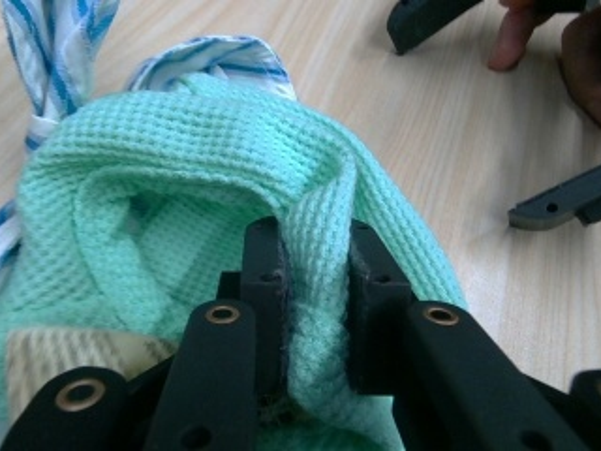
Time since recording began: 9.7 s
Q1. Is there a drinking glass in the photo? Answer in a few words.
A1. No, there isn't.

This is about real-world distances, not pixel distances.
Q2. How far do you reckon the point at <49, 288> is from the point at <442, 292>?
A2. About 3.5 inches

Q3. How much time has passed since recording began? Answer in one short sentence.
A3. 9.7 seconds have passed since recording began.

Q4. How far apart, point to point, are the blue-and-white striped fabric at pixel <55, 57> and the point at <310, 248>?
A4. About 3.7 inches

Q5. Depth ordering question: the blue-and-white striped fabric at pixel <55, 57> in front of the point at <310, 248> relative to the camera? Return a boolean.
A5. False

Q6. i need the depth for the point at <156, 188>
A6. About 3.7 inches

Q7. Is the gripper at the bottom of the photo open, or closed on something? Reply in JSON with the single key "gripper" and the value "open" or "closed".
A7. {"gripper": "closed"}

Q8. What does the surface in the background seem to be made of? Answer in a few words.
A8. Light wood or wood-look laminate

